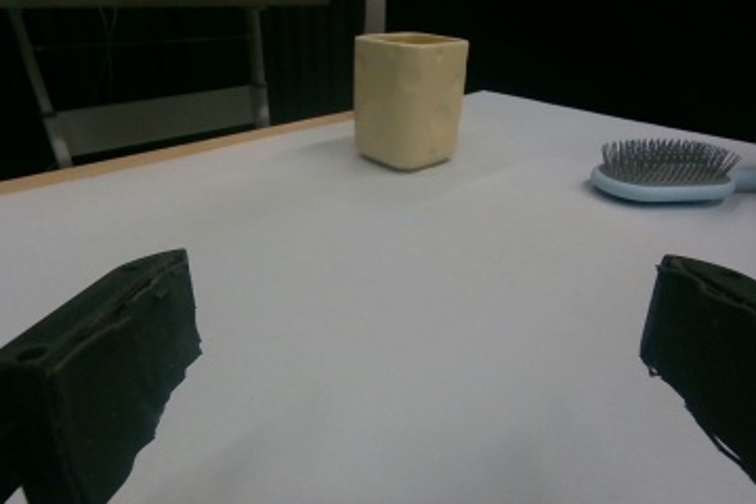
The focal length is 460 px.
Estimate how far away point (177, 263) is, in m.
0.09
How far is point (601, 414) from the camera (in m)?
0.19
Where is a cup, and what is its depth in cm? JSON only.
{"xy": [408, 61], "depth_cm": 37.5}
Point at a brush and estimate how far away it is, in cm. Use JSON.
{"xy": [656, 171], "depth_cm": 38.9}
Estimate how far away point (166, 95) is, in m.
1.68
